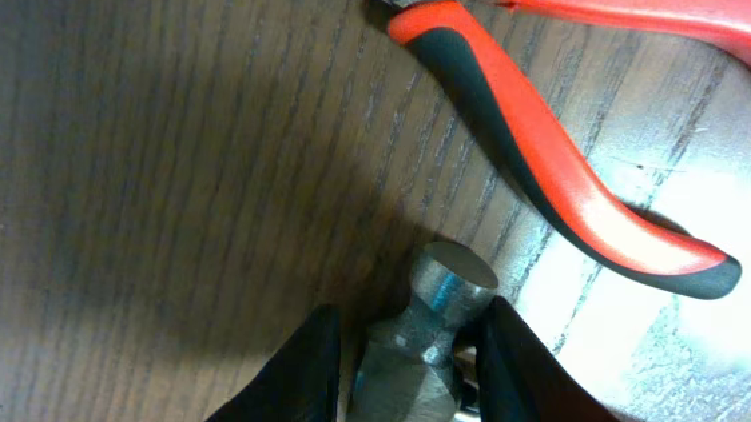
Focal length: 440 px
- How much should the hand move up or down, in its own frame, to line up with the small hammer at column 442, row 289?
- Up by 1.9 centimeters.
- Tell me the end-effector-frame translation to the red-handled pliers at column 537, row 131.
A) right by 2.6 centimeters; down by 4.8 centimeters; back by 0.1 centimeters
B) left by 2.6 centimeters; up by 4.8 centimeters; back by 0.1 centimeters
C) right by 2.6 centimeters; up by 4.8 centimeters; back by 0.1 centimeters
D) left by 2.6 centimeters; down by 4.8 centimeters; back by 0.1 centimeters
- C
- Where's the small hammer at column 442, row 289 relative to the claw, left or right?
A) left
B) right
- B
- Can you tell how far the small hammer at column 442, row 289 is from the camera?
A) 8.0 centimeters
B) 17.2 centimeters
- A
